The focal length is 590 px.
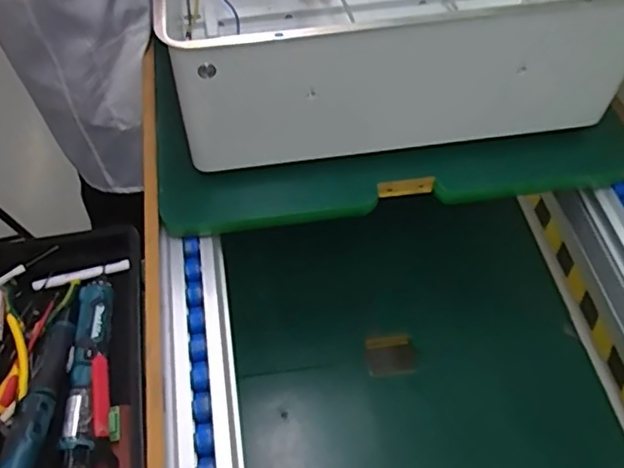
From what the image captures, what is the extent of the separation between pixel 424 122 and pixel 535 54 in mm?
152

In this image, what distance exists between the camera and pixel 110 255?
850mm

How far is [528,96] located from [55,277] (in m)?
0.706

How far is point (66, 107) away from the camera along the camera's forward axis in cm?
102.6

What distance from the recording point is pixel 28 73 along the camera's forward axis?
37.98 inches

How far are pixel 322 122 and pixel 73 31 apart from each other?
17.03 inches

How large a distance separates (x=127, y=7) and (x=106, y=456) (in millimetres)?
666

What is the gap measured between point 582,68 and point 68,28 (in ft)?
2.408

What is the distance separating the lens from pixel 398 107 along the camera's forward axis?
2.524 feet

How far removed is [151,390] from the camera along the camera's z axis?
66.6 cm

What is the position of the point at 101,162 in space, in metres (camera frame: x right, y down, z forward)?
(-0.404, -0.136, 1.109)

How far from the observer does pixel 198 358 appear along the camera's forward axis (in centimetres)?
71.3

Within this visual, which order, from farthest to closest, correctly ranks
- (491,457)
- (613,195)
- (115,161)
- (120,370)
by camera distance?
(115,161), (491,457), (613,195), (120,370)

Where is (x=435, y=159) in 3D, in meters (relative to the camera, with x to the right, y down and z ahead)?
(0.173, -0.104, 0.843)

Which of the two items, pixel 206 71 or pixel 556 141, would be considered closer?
pixel 206 71

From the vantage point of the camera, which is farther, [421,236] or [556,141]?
[421,236]

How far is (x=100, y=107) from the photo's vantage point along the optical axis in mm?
1016

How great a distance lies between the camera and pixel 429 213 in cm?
114.5

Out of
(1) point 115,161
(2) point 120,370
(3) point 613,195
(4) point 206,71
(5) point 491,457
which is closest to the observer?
(4) point 206,71

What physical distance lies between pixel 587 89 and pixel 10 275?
0.832 meters

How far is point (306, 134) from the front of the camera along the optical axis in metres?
0.796

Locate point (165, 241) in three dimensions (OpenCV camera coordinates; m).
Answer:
(-0.200, 0.010, 0.792)

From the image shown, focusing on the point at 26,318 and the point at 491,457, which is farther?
the point at 491,457
